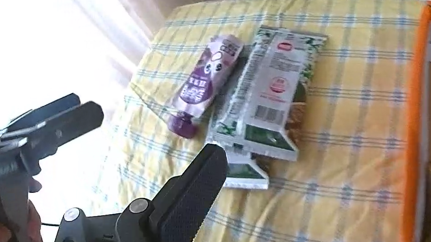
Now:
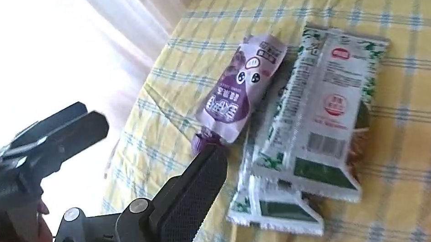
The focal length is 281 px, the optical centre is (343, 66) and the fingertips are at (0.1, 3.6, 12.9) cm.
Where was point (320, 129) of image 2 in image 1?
[265, 102]
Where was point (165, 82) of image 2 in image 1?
[148, 79]
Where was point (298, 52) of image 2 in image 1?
[252, 47]
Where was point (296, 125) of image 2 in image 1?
[247, 100]
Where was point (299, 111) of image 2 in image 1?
[249, 90]
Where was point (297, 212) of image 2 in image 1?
[248, 171]
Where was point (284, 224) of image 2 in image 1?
[238, 181]
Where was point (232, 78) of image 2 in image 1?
[201, 69]
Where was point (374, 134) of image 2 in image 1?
[311, 108]
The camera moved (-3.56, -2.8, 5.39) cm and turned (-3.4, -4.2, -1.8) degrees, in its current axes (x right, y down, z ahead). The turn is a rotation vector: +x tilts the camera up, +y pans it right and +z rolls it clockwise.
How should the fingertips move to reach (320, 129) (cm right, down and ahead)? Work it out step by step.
Same point in image 1: (265, 102)
Lens distortion: small
Without the rotation = (265, 102) rotated by (3.4, 4.2, 1.8) degrees = (286, 83)
Disparity in y = 83 - 129 = -46 px
Pixels from centre = 83 - 66 = 17 px
Depth = (focal length * move down - pixels from centre * move ahead) / disparity = (281 * (-2.8) - 17 * 5.39) / (-46) = (-786.8 - 91.63) / (-46) = -878.43 / (-46) = 19.1 cm
Right of the camera = (x - centre x) * depth / focal length = (320 - 343) * 19.1 / 281 = -1.6 cm
Down from the camera = (y - centre y) * depth / focal length = (129 - 66) * 19.1 / 281 = 4.3 cm
From the fingertips = (right, down, depth) - fingertips = (-1.6, 4.3, 19.1) - (0.1, 3.6, 12.9) = (-1.7, 0.7, 6.2) cm
Would the fingertips close on that exact spot? no
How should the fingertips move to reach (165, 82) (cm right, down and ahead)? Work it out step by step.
Same point in image 1: (148, 79)
Lens distortion: large, but it has little effect on this depth
Without the rotation = (148, 79) rotated by (3.4, 4.2, 1.8) degrees = (177, 57)
Disparity in y = 57 - 82 = -25 px
Pixels from centre = 57 - 66 = -9 px
Depth = (focal length * move down - pixels from centre * move ahead) / disparity = (281 * (-2.8) - (-9) * 5.39) / (-25) = (-786.8 - (-48.51)) / (-25) = -738.29 / (-25) = 29.5 cm
Right of the camera: about -21.8 cm
Down from the camera: about 2.0 cm
From the fingertips = (right, down, depth) - fingertips = (-21.8, 2.0, 29.5) - (0.1, 3.6, 12.9) = (-21.9, -1.6, 16.6) cm
Would the fingertips close on that exact spot? no
